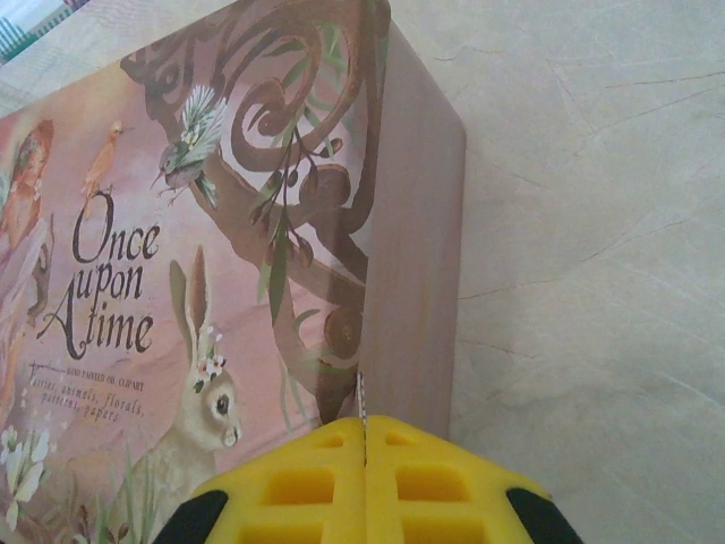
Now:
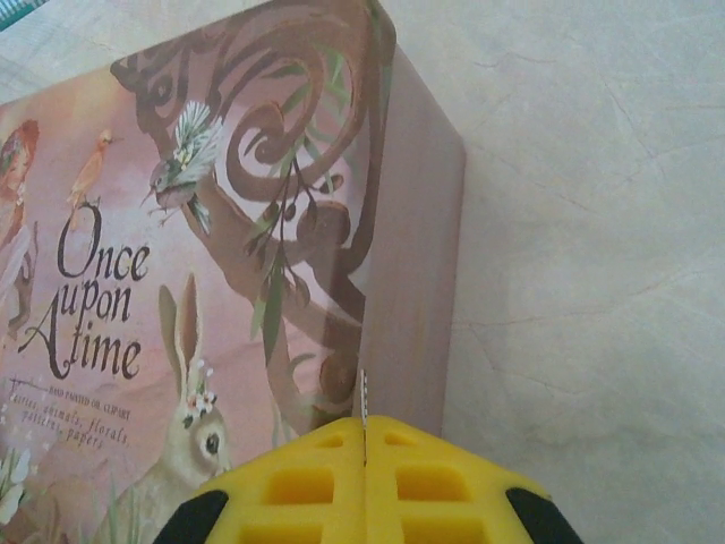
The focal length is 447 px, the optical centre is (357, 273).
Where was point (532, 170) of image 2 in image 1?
[489, 153]
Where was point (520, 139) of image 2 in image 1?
[477, 125]
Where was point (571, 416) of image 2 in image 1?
[531, 379]
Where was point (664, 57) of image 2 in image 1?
[602, 40]
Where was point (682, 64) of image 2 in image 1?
[618, 45]
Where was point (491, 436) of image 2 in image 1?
[459, 404]
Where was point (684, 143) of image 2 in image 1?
[623, 118]
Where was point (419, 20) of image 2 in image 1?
hidden
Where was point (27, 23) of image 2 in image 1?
[32, 52]
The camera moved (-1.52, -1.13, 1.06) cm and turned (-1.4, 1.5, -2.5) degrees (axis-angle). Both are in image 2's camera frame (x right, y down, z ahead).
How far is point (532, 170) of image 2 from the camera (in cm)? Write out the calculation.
Same point in image 1: (489, 153)
Lens distortion: small
Without the rotation = (489, 153) rotated by (1.4, -1.5, 2.5) degrees = (483, 148)
Disparity in x = 483 - 532 = -49 px
Pixels from centre = 483 - 357 = 126 px
Depth = (focal length * move right - pixels from centre * move ahead) / disparity = (447 * (-1.52) - 126 * 1.06) / (-49) = (-679.44 - 133.56) / (-49) = -813 / (-49) = 16.6 cm
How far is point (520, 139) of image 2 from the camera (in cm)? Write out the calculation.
Same point in image 1: (477, 125)
Lens distortion: small
Without the rotation = (477, 125) rotated by (1.4, -1.5, 2.5) degrees = (472, 119)
Disparity in x = 472 - 520 = -48 px
Pixels from centre = 472 - 357 = 115 px
Depth = (focal length * move right - pixels from centre * move ahead) / disparity = (447 * (-1.52) - 115 * 1.06) / (-48) = (-679.44 - 121.9) / (-48) = -801.34 / (-48) = 16.7 cm
